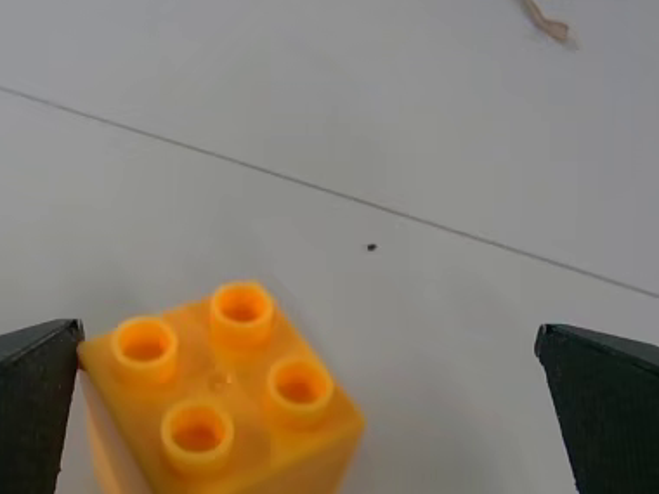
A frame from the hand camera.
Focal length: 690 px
(1) Guess how far the surface at x=321, y=491 is from the lens. Report lengths in centimeters.
Solution: about 10.3 cm
(2) Assess if the surface at x=548, y=377 is at a larger distance from the camera than the surface at x=448, y=307.
Solution: no
(3) please estimate depth for the surface at x=628, y=368
Report lengths in centimeters.
Solution: about 8.3 cm
(4) Looking at this photo, what's the depth of the surface at x=195, y=470 (centimeters)?
Solution: about 8.3 cm
(5) How distant is the surface at x=628, y=368 from the surface at x=195, y=470 (centimeters)?
Solution: about 5.4 cm
(6) From the camera's point of view, is the surface at x=345, y=422 more than 20 cm away?
Solution: no
(7) Has the surface at x=408, y=357 got more than 30 cm of space between it and the camera?
Solution: no
